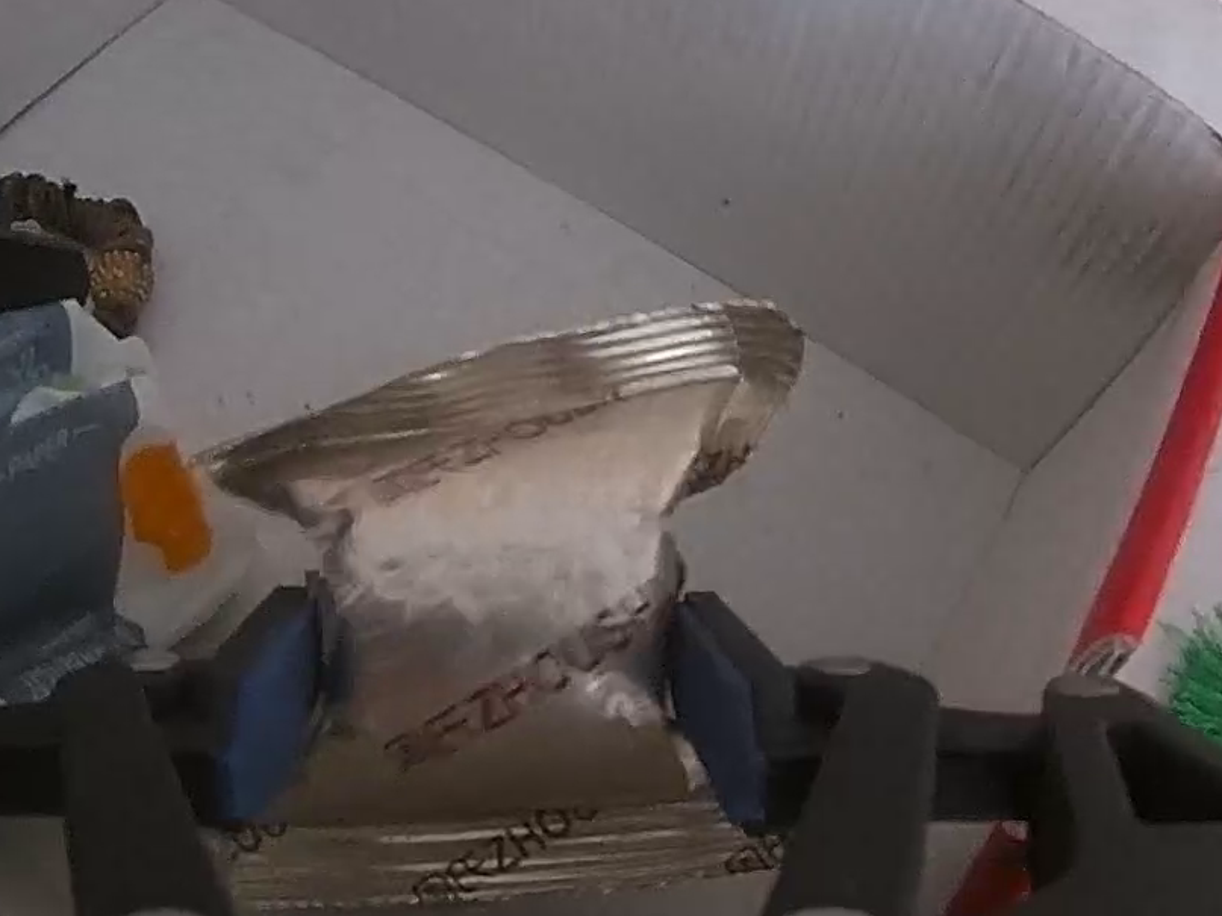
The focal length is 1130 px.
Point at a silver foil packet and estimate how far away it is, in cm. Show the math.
Position in the image: (488, 506)
Endpoints: (501, 345), (535, 888)
Size in pixels = √((535 − 501)² + (888 − 345)²) = 544 px
True size ≈ 7.0 cm
Depth = focal length × true size ÷ size in pixels = 1130 × 7.0 ÷ 544 = 14.5 cm
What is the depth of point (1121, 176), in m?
0.178
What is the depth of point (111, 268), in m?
0.250
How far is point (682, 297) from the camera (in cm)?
26.9
